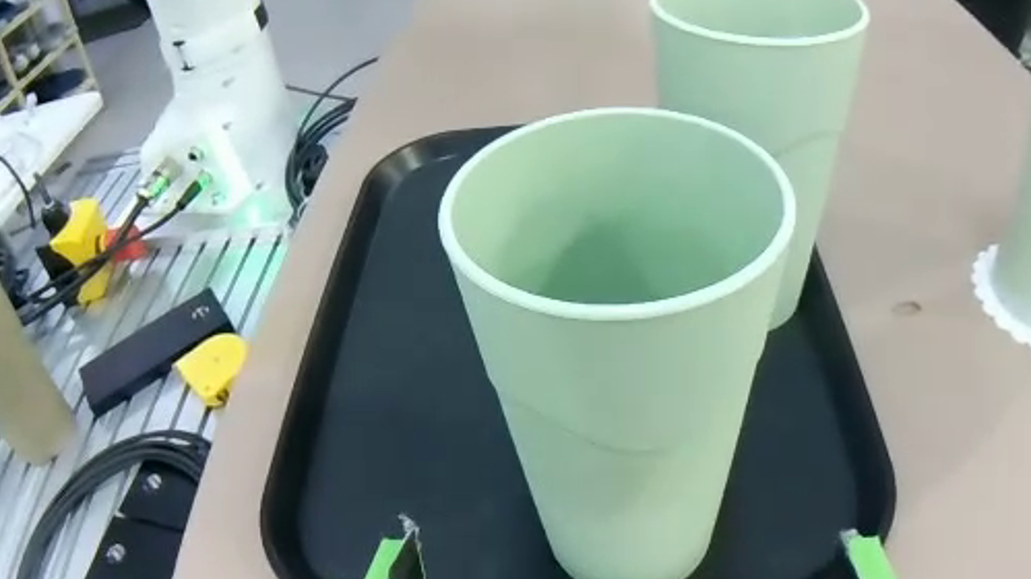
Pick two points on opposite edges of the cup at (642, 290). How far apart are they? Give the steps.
Physical size ~ 13.2 cm
Edges: (581, 112), (718, 511)
Size in pixels = sqrt((718 - 581)**2 + (511 - 112)**2) = 422 px
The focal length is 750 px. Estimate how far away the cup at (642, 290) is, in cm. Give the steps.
Distance = focal length * physical size / size in pixels = 750 * 13.2 / 422 = 23.5 cm
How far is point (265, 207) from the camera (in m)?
0.684
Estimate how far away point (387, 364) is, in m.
0.357
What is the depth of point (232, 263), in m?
0.652
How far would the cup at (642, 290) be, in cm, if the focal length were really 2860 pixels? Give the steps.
Distance = focal length * physical size / size in pixels = 2860 * 13.2 / 422 = 89.5 cm
